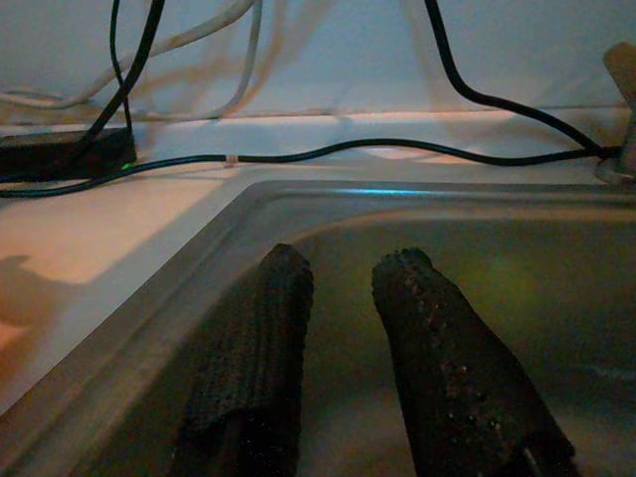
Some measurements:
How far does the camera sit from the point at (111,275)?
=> 21.1 cm
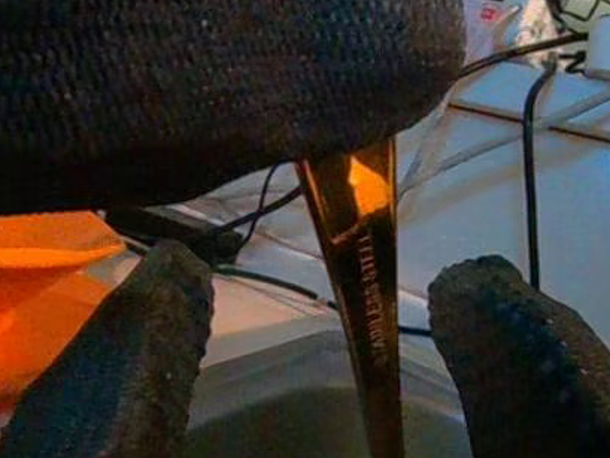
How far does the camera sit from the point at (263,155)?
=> 6.5 cm
